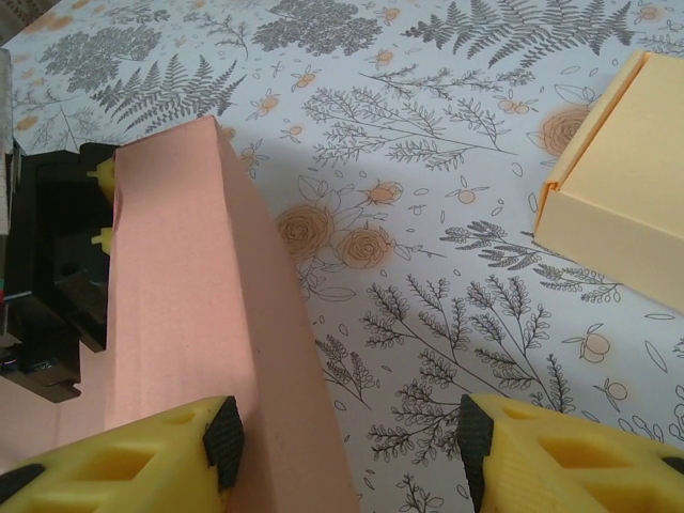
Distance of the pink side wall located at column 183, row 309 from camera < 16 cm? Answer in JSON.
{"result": true}
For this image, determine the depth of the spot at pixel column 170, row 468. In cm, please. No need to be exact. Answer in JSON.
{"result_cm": 6}
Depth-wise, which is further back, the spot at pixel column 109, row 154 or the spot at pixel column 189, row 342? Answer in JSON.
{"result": "spot at pixel column 109, row 154"}
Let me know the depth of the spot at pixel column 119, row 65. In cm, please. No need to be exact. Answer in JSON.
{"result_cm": 40}
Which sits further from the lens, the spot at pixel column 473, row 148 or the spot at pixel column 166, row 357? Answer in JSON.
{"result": "spot at pixel column 473, row 148"}
